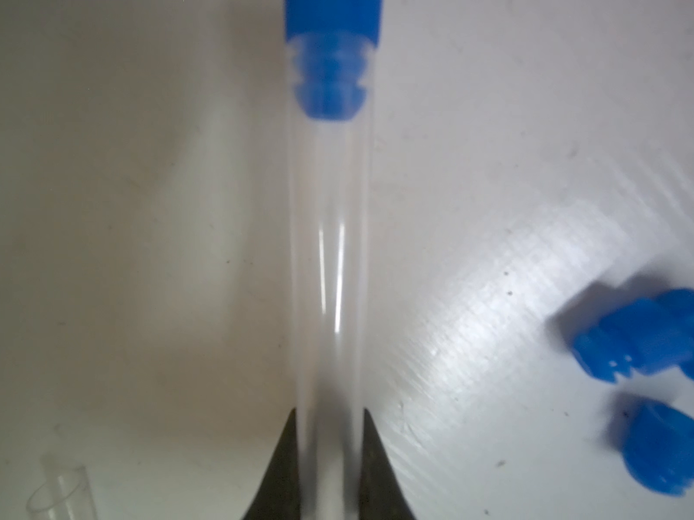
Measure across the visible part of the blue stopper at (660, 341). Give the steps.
True span: about 1.9 cm
Edges: (659, 371), (662, 293)
Apparent span = sqrt((662 - 659)^2 + (371 - 293)^2) = 78 px
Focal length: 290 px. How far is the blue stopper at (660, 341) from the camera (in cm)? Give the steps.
Depth = focal length * true span / apparent span = 290 * 1.9 / 78 = 7.1 cm
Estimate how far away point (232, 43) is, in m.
0.07
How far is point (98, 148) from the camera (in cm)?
8.4
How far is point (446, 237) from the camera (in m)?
0.08
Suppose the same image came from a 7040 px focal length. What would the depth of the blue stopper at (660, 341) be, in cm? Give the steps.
Depth = focal length * true span / apparent span = 7040 * 1.9 / 78 = 171.5 cm
